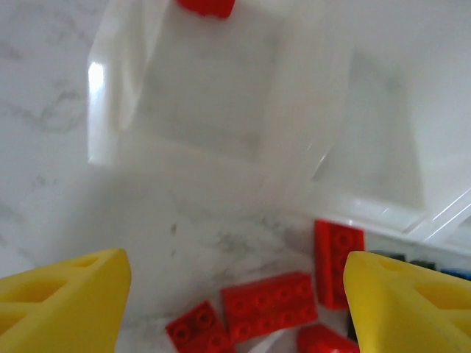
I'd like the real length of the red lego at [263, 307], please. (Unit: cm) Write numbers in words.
Six centimetres.
